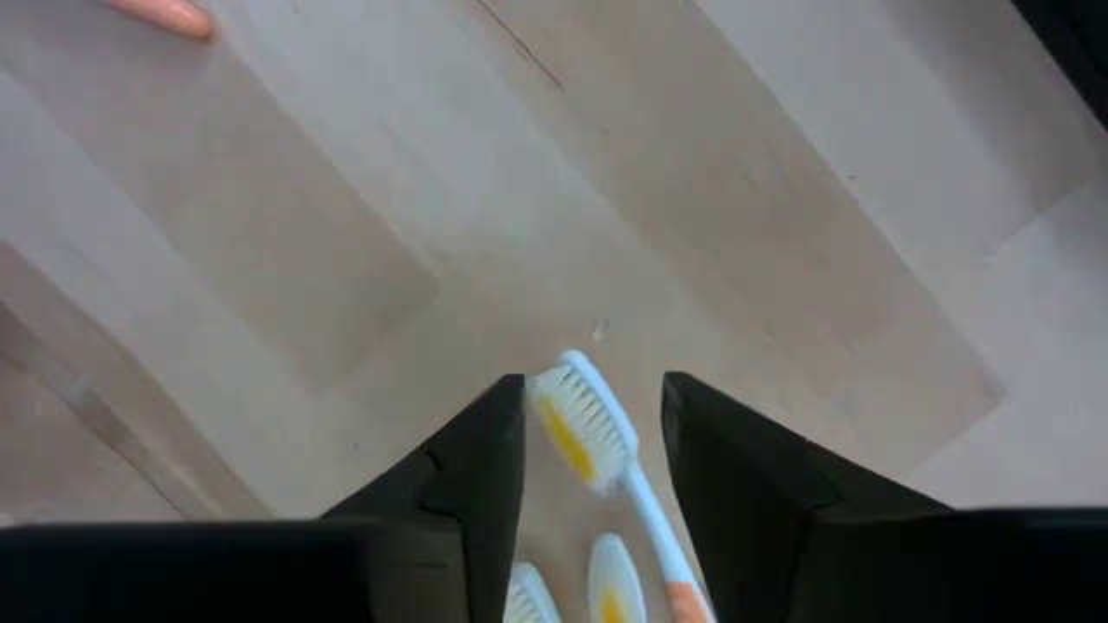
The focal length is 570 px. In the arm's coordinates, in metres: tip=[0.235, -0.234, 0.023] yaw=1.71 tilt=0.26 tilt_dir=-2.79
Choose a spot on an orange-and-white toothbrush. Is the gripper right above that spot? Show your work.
Orange-and-white toothbrush: at (596, 454)
Going straight down, the gripper lands at: (600, 366)
Offset right in the picture ≈ -0.001 m
Offset up in the picture ≈ -0.020 m
Picture right, in the arm's axes = (cos(yaw), sin(yaw)) = (cos(1.71), sin(1.71)) = (-0.139, 0.990)
Picture up, in the arm's axes = (-sin(yaw), cos(yaw)) = (-0.990, -0.139)
Move = offset right · picture right + offset up · picture up = -0.001 · (-0.139, 0.990) + (-0.020) · (-0.990, -0.139) = (0.020, 0.002) m
Target = tip + move = (0.235, -0.234) + (0.020, 0.002) = (0.255, -0.232) m
Length of the move = √(0.020² + 0.002²) = 0.02010 m
Lined up (within 0.02 m)? 0.02010 ≥ 0.02, so no
